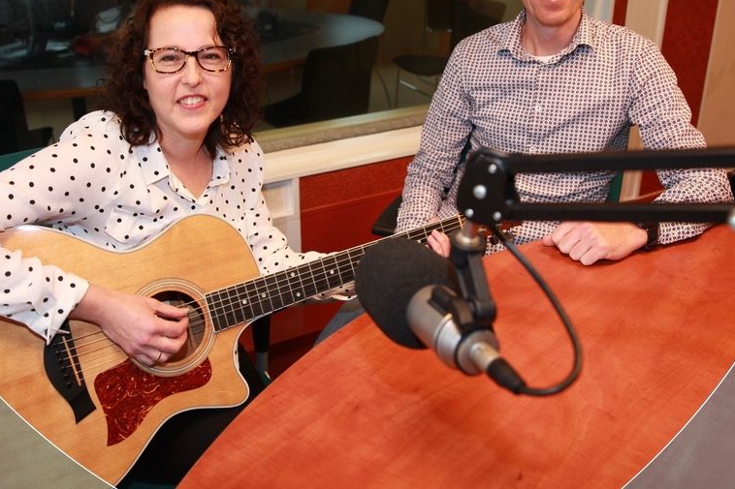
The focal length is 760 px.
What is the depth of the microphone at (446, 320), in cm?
58.5
